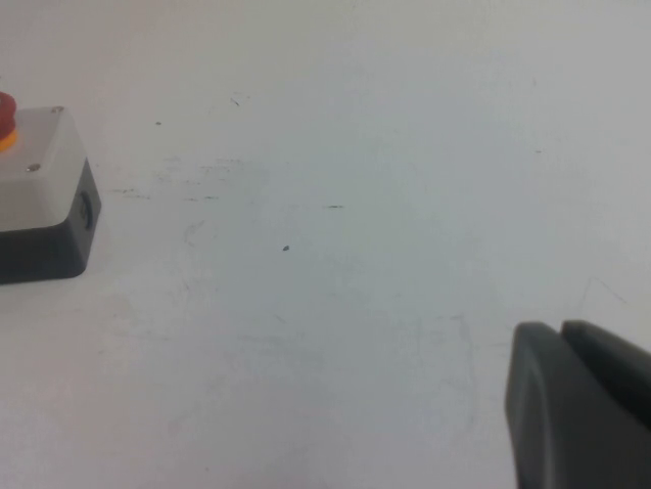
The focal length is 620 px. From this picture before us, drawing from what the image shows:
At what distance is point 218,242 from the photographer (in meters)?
0.349

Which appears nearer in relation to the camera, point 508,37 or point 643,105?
point 643,105

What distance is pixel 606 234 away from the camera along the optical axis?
338 millimetres

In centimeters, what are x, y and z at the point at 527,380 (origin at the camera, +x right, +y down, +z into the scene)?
(3.2, 2.2, 9.9)

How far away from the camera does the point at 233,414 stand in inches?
10.31

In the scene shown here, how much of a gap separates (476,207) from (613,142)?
0.117 m

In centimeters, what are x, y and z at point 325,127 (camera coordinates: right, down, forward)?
(0.0, -8.3, 44.0)

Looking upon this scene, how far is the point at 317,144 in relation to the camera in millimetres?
424

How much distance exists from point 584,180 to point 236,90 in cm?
26.6

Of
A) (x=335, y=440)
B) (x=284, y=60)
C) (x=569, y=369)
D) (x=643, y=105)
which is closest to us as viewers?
(x=569, y=369)

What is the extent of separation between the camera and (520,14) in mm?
578

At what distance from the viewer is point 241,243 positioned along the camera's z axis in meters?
0.347

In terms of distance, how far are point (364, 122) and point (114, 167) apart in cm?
17.5

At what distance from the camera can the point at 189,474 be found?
243 mm

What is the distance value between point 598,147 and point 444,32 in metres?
0.212

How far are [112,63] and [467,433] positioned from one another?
0.443 metres

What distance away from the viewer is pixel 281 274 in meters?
0.326

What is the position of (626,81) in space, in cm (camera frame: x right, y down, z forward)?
(22.5, -12.2, 47.0)

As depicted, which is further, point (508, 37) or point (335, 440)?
point (508, 37)

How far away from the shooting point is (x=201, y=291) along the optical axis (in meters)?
0.320

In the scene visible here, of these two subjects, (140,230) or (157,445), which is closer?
(157,445)

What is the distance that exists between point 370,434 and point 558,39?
0.417 meters

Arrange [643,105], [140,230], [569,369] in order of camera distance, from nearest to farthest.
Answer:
[569,369]
[140,230]
[643,105]
